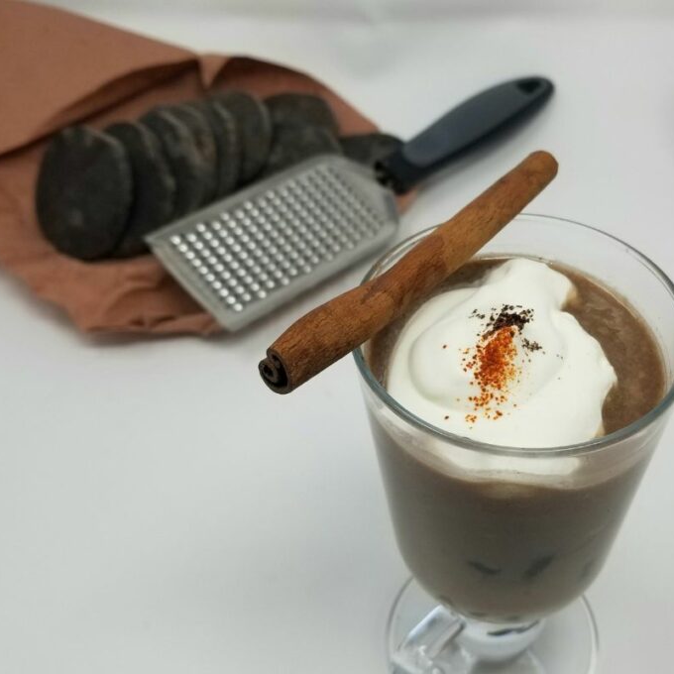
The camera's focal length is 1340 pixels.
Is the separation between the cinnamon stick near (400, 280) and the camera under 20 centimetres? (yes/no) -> no
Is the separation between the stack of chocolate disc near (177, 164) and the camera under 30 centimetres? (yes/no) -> no
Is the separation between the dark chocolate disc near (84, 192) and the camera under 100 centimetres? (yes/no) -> yes
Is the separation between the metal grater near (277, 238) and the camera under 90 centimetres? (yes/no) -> yes
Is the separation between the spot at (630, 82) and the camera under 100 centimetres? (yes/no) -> yes
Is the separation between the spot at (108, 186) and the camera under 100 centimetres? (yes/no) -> yes
